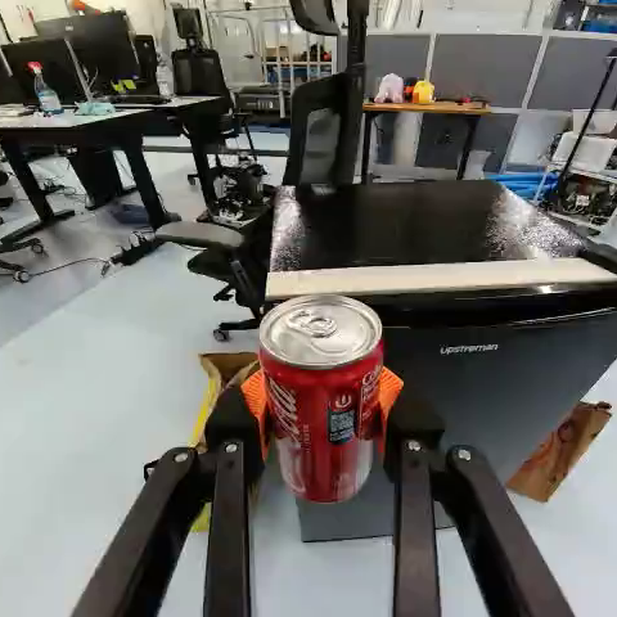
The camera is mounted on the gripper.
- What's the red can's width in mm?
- Close to 49 millimetres.
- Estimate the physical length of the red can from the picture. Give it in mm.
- Around 116 millimetres long.
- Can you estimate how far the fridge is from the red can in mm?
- 383 millimetres or so.
